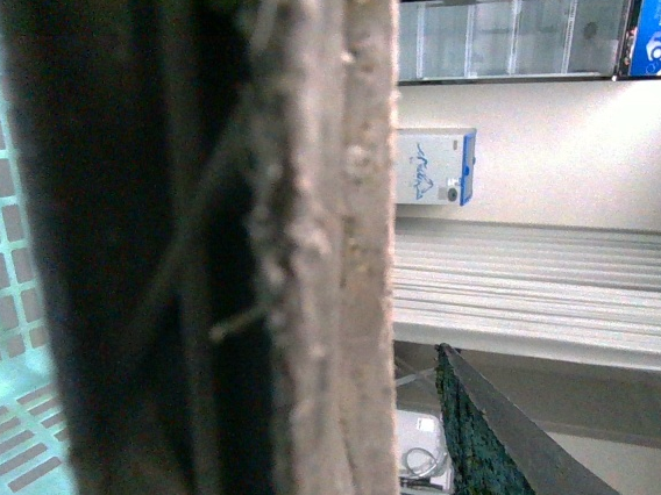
What's the distance to the teal slotted wall at (x=0, y=264) from the camera position? Measure in centimeters.
Answer: 27.8 centimeters.
How far does the camera sit from the point at (x=453, y=388)? Measure in centimeters.
Answer: 8.9 centimeters.
Checking: how far is the point at (x=2, y=195) from my camera right now? Measure in centimeters.
Answer: 27.2 centimeters.
Which is farther away in this picture, the point at (x=480, y=474) or the point at (x=7, y=226)?
Answer: The point at (x=7, y=226).
How much distance separates the camera from the point at (x=473, y=396)? Measure in centimeters.
Answer: 8.1 centimeters.
From the point at (x=2, y=195), how far is the teal slotted wall at (x=0, y=264)? Measure in centimeters.
Answer: 4.1 centimeters.
Estimate the camera's range to the point at (x=453, y=373). Measure in centimeters.
Answer: 9.0 centimeters.
How far is the point at (x=499, y=409) away from the point at (x=7, y=226)? Measure in centimeters.
Answer: 30.1 centimeters.
